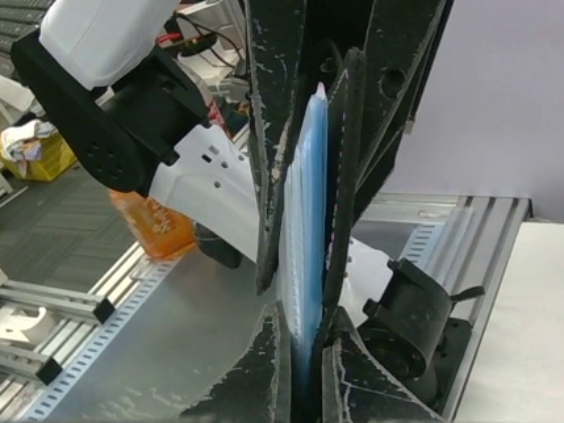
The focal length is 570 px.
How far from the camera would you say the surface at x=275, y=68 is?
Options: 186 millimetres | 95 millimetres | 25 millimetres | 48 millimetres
186 millimetres
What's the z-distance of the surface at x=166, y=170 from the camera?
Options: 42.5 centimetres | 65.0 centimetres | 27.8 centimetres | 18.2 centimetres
42.5 centimetres
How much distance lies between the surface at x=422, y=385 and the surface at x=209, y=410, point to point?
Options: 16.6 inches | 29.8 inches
16.6 inches
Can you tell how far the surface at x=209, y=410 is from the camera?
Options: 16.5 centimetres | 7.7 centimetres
7.7 centimetres
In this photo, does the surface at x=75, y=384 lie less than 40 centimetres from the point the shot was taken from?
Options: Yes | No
No
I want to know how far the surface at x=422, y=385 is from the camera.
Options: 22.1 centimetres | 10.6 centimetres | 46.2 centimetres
46.2 centimetres
